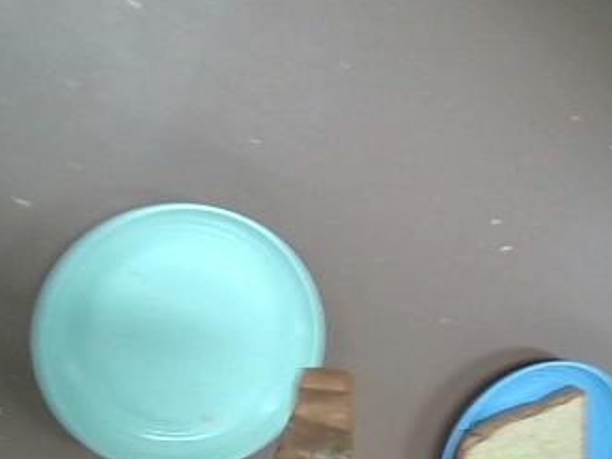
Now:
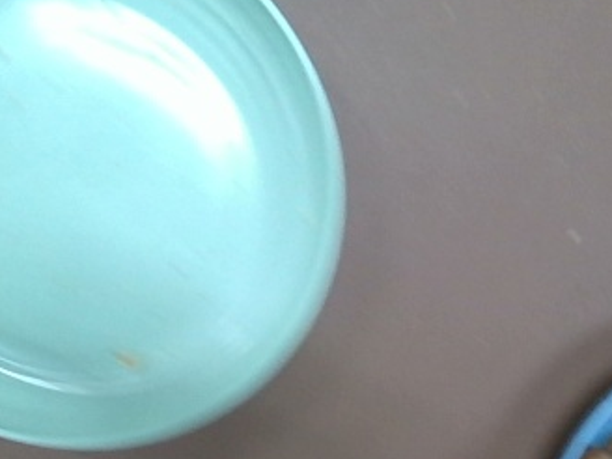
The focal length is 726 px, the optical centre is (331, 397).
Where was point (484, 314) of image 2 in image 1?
[399, 368]
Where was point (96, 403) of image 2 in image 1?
[196, 445]
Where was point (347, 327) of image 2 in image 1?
hidden
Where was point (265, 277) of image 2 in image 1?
[282, 368]
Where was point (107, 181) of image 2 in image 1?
[196, 331]
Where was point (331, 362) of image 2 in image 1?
hidden
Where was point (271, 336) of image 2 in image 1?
[288, 399]
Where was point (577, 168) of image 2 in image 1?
[444, 285]
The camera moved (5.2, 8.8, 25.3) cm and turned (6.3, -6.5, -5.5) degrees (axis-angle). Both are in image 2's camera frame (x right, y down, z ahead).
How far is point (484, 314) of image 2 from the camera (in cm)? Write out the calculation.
Same point in image 1: (399, 368)
Lens distortion: small
Corrected for the turn = (399, 368) rotated by (-6.3, 6.5, 5.5) degrees = (482, 459)
Parallax in y = 459 - 314 = 145 px
Pixels from centre = 459 - 397 = 62 px
Depth = (focal length * move down - pixels from centre * move ahead) / parallax = (726 * 8.8 - 62 * 25.3) / 145 = (6388.8 - 1568.6) / 145 = 4820.2 / 145 = 33.2 cm
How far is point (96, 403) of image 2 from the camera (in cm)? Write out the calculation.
Same point in image 1: (196, 445)
Lens distortion: small
Corrected for the turn = (196, 445) rotated by (-6.3, 6.5, 5.5) degrees = (271, 515)
Parallax in x = 271 - 96 = 175 px
Pixels from centre = 271 - 331 = -60 px
Depth = (focal length * move right - pixels from centre * move ahead) / parallax = (726 * 5.2 - (-60) * 25.3) / 175 = (3775.2 - (-1518)) / 175 = 5293.2 / 175 = 30.2 cm
